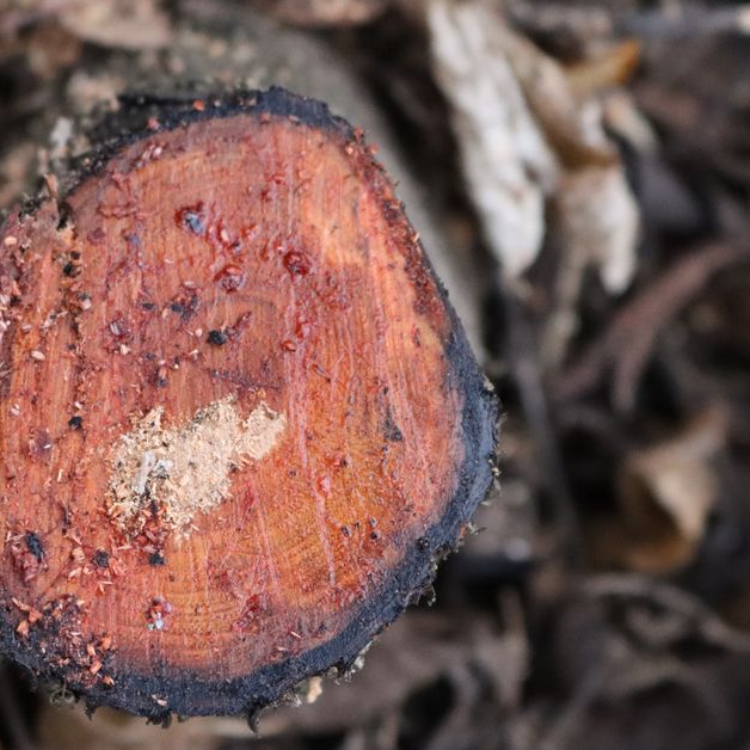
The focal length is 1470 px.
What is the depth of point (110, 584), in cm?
19.1
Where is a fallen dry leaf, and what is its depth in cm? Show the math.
Position in the image: (665, 498)
Edge pixels: (622, 566), (721, 407)
Apparent size = sqrt((721 - 622)^2 + (566 - 407)^2) = 187 px
Actual size: about 4.1 cm
Depth = focal length * actual size / apparent size = 1470 * 4.1 / 187 = 32.2 cm
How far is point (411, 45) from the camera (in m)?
0.28
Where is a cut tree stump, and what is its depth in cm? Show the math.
Position in the image: (209, 412)
Edge pixels: (135, 713), (282, 93)
Apparent size = sqrt((282 - 135)^2 + (713 - 93)^2) = 637 px
Actual size: about 8.5 cm
Depth = focal length * actual size / apparent size = 1470 * 8.5 / 637 = 19.6 cm
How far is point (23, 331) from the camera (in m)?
0.19
